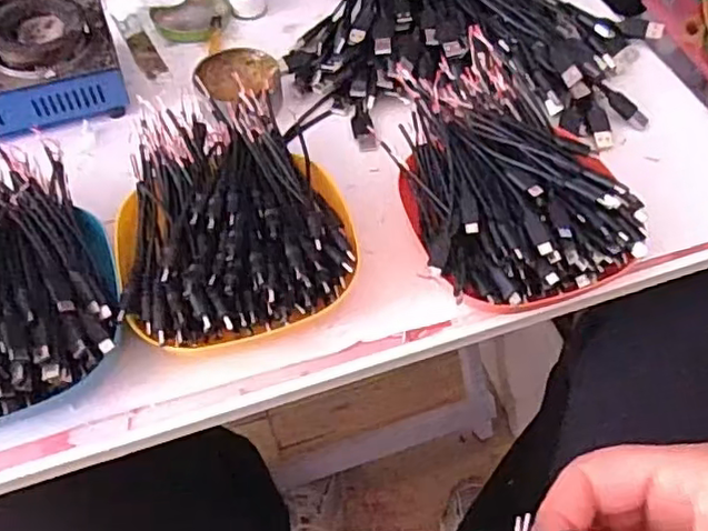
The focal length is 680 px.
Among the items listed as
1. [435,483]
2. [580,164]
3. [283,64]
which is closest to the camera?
[580,164]

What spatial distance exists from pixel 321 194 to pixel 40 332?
179mm

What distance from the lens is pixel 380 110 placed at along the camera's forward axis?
0.504 meters

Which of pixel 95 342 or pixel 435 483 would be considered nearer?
pixel 95 342

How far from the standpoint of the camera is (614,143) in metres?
0.490

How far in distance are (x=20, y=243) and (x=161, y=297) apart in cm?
9.0

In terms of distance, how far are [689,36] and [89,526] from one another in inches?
38.62

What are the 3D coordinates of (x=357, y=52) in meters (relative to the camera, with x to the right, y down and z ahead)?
(0.003, -0.162, 0.521)

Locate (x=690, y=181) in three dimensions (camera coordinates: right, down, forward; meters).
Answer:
(0.235, -0.059, 0.472)

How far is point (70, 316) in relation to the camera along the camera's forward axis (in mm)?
359

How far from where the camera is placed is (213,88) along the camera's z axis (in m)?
0.510

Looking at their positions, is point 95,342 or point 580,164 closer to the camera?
point 95,342

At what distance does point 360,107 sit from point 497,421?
1.704 ft

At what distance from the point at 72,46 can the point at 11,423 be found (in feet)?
0.886

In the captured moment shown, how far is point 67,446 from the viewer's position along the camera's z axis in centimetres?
36.9

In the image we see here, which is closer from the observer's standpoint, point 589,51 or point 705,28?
point 589,51

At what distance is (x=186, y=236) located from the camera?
1.252ft

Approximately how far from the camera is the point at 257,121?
1.445 feet

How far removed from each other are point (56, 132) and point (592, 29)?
1.331ft

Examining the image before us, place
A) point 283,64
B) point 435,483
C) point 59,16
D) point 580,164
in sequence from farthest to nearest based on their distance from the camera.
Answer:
point 435,483 → point 283,64 → point 59,16 → point 580,164

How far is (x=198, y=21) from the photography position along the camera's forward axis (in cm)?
60.1

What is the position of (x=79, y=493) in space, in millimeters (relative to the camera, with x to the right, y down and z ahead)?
(-209, 174, 525)

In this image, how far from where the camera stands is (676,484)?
0.754 feet
